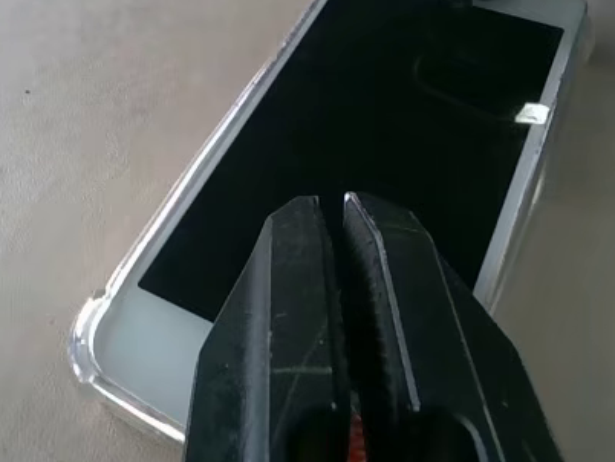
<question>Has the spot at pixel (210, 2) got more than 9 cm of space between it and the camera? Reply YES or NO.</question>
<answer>YES</answer>
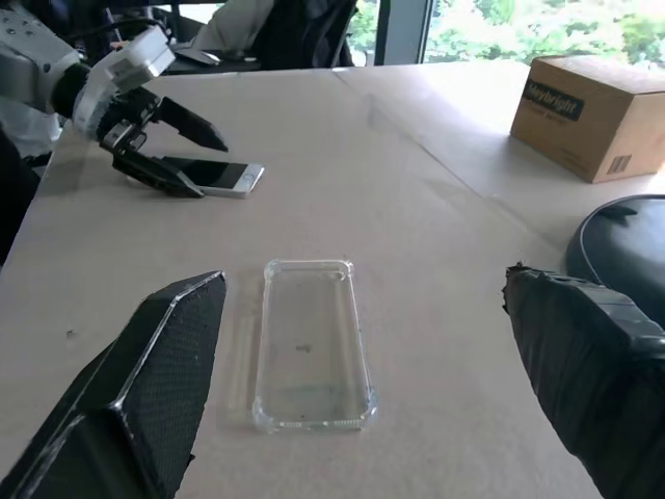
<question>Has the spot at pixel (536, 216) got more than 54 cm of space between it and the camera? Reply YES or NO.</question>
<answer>NO</answer>
